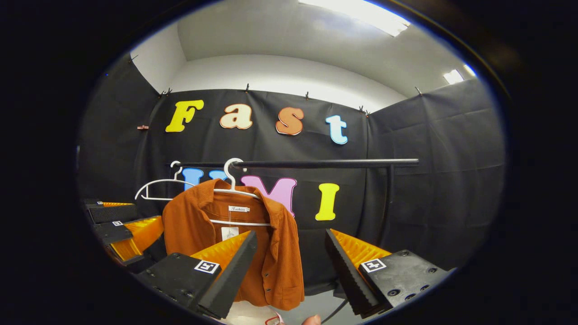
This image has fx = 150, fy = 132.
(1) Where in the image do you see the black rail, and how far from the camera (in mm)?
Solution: (316, 163), 280 mm
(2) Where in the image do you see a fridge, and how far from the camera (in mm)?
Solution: The camera can't see the fridge from here.
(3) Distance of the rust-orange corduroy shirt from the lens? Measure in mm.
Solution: 346 mm from the camera.
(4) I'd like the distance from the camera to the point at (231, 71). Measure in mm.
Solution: That's 1347 mm.
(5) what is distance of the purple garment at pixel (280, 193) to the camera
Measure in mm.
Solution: I don't see a purple garment.
